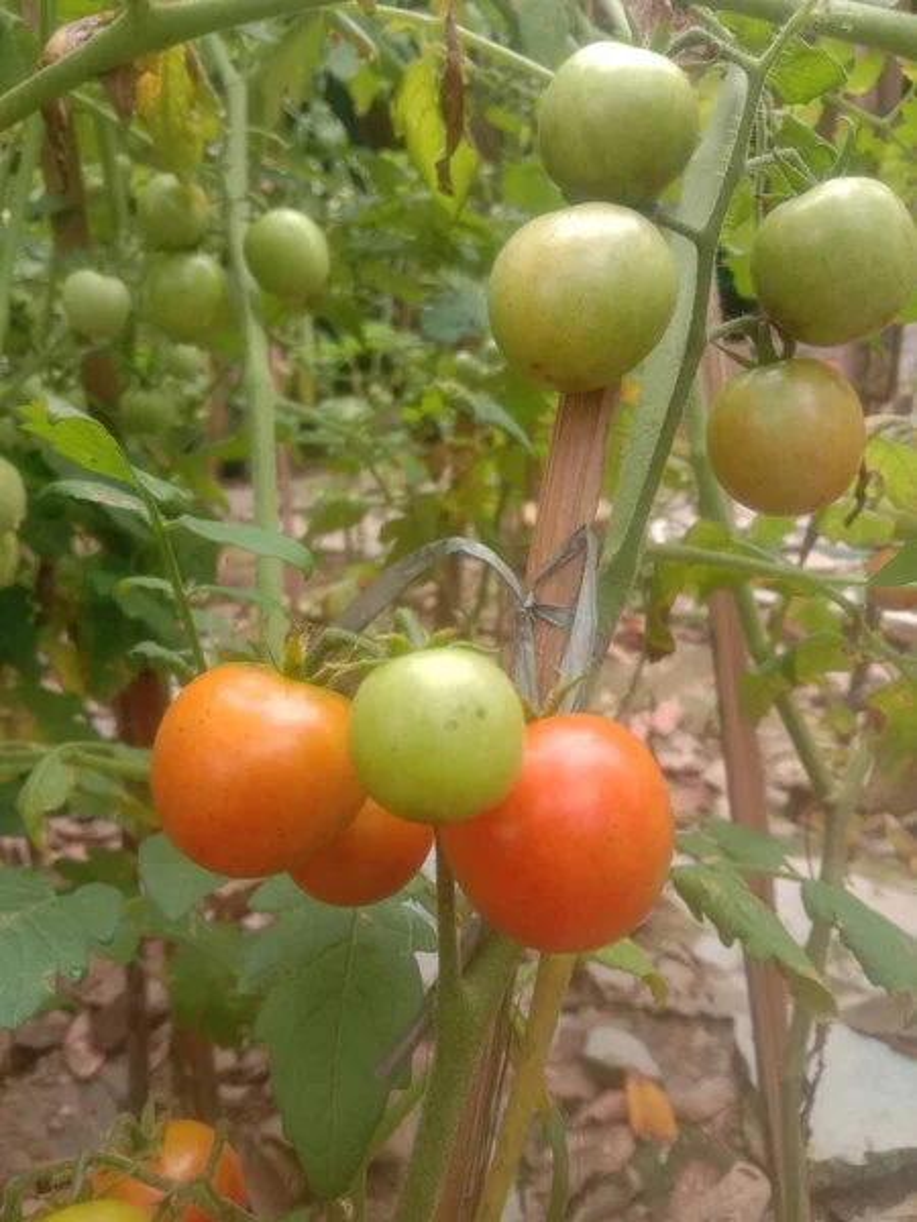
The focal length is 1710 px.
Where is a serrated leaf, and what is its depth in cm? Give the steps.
Location: (333, 1025)
Opposite edges: (322, 1196), (339, 909)
Apparent span = √((339 - 322)² + (1196 - 909)²) = 288 px
Real span ≈ 8.6 cm
Distance = focal length × real span / apparent span = 1710 × 8.6 / 288 = 51.1 cm
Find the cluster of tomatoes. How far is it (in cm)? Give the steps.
Location: (412, 785)
Opposite edges: (155, 744), (673, 842)
Apparent span = √((673 - 155)² + (842 - 744)²) = 527 px
Real span ≈ 12.2 cm
Distance = focal length × real span / apparent span = 1710 × 12.2 / 527 = 39.6 cm
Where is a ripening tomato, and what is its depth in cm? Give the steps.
Location: (569, 840)
Opposite edges: (514, 939), (630, 734)
Apparent span = √((630 - 514)² + (939 - 734)²) = 236 px
Real span ≈ 5.4 cm
Distance = focal length × real span / apparent span = 1710 × 5.4 / 236 = 39.1 cm
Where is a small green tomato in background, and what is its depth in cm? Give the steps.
Location: (581, 296)
Opposite edges: (510, 363), (655, 227)
Apparent span = √((655 - 510)² + (363 - 227)²) = 199 px
Real span ≈ 4.9 cm
Distance = focal length × real span / apparent span = 1710 × 4.9 / 199 = 42.1 cm
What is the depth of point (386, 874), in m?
0.45
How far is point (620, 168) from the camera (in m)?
0.43
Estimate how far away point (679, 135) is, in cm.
43.4
